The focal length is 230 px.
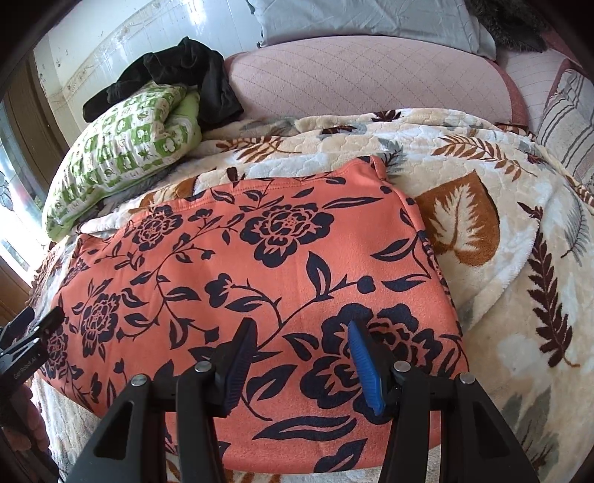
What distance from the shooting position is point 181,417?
5.0cm

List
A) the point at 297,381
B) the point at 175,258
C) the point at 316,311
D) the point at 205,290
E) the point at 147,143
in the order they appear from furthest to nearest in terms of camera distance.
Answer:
the point at 147,143
the point at 175,258
the point at 205,290
the point at 316,311
the point at 297,381

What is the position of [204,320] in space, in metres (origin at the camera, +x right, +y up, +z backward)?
(-0.071, -0.043, -0.152)

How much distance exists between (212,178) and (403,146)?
0.28 meters

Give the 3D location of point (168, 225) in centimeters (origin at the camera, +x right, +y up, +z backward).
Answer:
(-15.6, 4.3, -23.3)

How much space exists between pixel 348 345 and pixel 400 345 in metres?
0.03

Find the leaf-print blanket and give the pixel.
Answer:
[501, 230]

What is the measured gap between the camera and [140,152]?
0.946 ft

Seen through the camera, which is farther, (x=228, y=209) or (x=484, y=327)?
(x=228, y=209)

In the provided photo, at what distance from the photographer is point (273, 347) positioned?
0.426 feet

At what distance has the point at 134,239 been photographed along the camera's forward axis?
8.89 inches

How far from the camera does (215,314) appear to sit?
0.15 meters

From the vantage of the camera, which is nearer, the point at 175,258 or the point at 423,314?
the point at 423,314

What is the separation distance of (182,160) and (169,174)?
0.04 metres

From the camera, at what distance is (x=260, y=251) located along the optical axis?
17.6 centimetres

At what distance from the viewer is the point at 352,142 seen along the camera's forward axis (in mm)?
302

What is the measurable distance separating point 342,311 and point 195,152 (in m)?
0.43

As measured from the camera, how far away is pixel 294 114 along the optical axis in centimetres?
36.2
